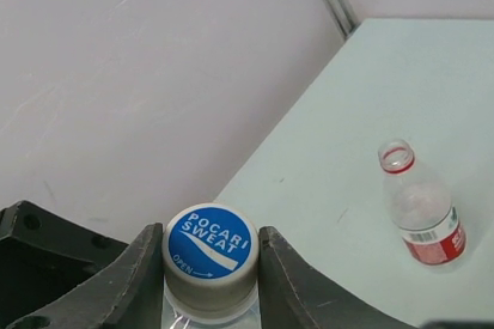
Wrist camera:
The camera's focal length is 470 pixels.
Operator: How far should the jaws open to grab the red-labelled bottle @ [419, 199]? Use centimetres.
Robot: 6.1 cm, roughly.
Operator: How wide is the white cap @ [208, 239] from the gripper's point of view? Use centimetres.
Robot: Maybe 2.5 cm.
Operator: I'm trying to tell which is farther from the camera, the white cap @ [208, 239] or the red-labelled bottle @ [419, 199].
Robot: It's the red-labelled bottle.
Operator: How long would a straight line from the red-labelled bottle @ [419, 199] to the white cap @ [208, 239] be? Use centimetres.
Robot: roughly 37.8 cm
